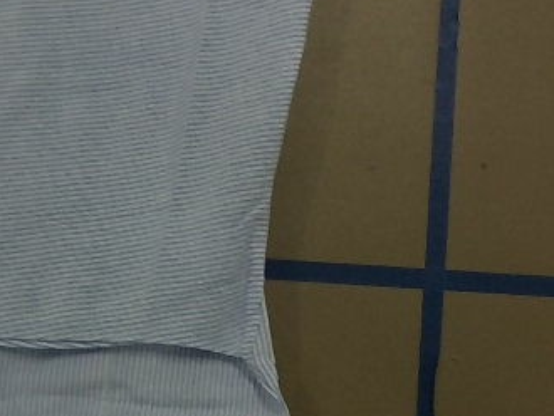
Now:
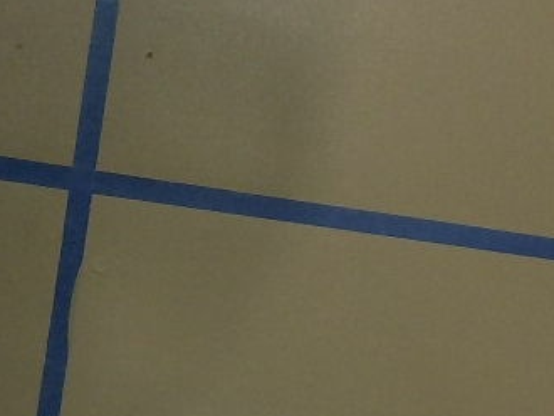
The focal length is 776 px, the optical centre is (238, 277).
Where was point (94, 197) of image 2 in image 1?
[446, 293]
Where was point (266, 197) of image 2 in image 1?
out of view
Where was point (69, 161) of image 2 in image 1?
[422, 264]
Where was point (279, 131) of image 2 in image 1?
out of view
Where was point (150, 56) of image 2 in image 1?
[483, 166]
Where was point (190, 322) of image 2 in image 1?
[540, 401]
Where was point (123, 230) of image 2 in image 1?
[473, 322]
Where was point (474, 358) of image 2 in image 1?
out of view
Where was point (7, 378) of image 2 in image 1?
out of view
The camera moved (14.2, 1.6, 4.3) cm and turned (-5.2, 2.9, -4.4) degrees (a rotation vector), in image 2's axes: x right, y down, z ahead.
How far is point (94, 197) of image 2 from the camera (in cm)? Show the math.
In image 1: (446, 293)
Lens distortion: small
Without the rotation = (446, 293) rotated by (5.2, -2.9, 4.4) degrees = (406, 237)
Disparity in x = 406 - 94 = 312 px
Pixels from centre = 406 - 238 = 168 px
Depth = (focal length * move right - pixels from centre * move ahead) / disparity = (776 * 14.2 - 168 * 4.3) / 312 = (11019.2 - 722.4) / 312 = 10296.8 / 312 = 33.0 cm
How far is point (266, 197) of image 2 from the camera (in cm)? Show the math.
In image 1: out of view, so can't triangulate
Depth ~ 33.9 cm
